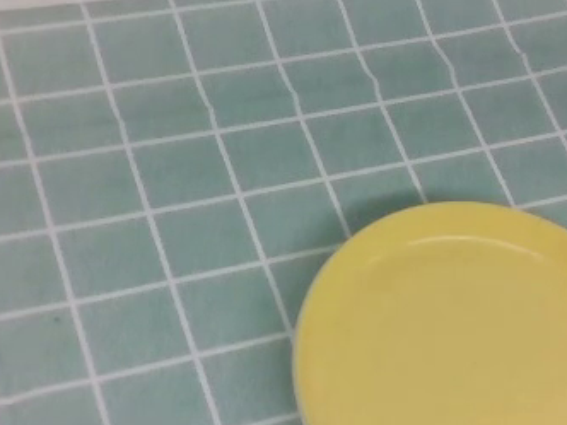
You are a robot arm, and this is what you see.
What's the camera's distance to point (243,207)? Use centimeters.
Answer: 56.5
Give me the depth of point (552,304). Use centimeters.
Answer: 54.5
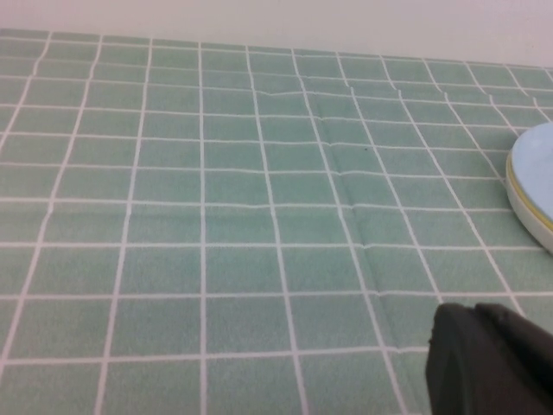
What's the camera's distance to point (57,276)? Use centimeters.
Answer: 32.7
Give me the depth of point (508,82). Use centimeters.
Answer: 62.4
